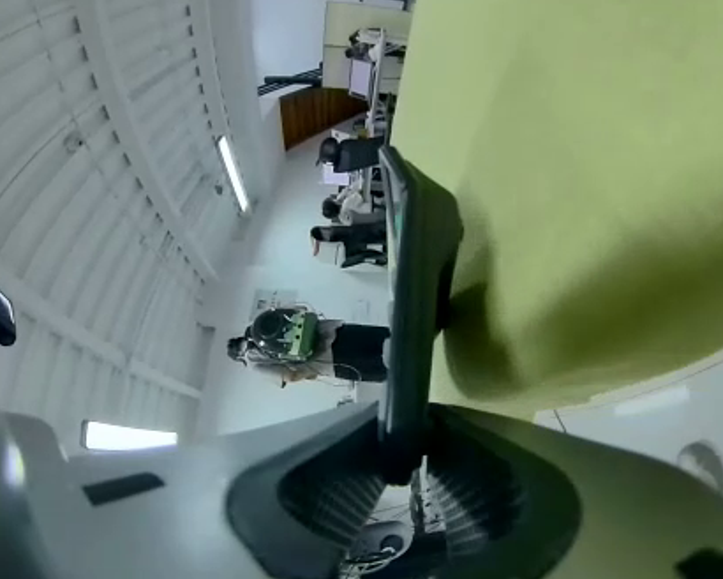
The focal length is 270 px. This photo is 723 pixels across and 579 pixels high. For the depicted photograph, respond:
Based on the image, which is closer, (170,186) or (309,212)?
(170,186)

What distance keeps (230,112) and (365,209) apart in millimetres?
2725

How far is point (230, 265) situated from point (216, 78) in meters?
2.559

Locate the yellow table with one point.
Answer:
[686,101]

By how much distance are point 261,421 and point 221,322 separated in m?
1.410

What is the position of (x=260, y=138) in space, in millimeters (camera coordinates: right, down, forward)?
(-1736, -2450, 4031)

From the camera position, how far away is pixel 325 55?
4.265 metres

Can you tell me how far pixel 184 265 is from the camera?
3.138m

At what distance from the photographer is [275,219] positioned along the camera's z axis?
444.8 cm

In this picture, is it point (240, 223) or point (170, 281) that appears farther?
point (240, 223)

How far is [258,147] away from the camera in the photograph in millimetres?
4045

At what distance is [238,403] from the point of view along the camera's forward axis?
10.217ft

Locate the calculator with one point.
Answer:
(415, 292)

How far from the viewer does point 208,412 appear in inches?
119.67

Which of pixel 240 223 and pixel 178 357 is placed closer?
pixel 178 357

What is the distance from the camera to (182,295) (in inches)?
124.02

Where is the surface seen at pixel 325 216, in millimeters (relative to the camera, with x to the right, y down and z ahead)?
(-415, -814, 2952)

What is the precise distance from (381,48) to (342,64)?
391.4cm

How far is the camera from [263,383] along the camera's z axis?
3.233 metres
